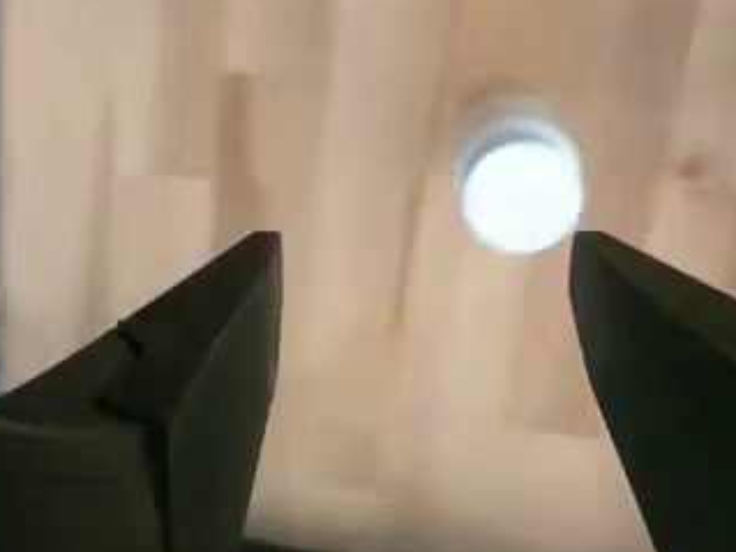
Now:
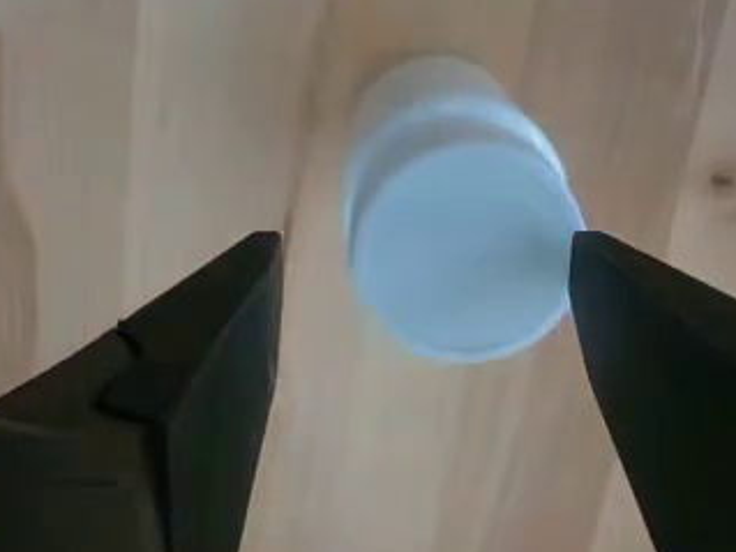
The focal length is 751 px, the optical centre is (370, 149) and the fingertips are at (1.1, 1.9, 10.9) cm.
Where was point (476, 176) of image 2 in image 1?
[530, 163]
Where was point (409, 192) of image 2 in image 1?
[491, 172]
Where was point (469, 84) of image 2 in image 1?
[527, 109]
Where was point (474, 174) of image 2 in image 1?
[528, 162]
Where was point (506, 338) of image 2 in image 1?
[547, 233]
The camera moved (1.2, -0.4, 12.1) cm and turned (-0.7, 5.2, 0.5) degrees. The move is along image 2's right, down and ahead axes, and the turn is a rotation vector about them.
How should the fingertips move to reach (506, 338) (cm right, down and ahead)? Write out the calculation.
Match in image 1: (547, 233)
Lens distortion: small
Corrected for the turn = (547, 233) rotated by (0.7, -5.2, -0.5) degrees = (477, 221)
Shift in y = 221 - 338 = -117 px
Pixels from centre = 221 - 149 = 72 px
Depth = (focal length · move down - pixels from centre · move ahead) / shift = (751 · (-0.4) - 72 · 12.1) / (-117) = (-300.4 - 871.2) / (-117) = -1171.6 / (-117) = 10.0 cm
Right of the camera = (x - centre x) · depth / focal length = (506 - 370) · 10.0 / 751 = 1.8 cm
Down from the camera = (y - centre y) · depth / focal length = (338 - 149) · 10.0 / 751 = 2.5 cm
Offset = (right, down, depth) - fingertips = (1.8, 2.5, 10.0) - (1.1, 1.9, 10.9) = (0.7, 0.6, -0.9) cm
Between the fingers? yes
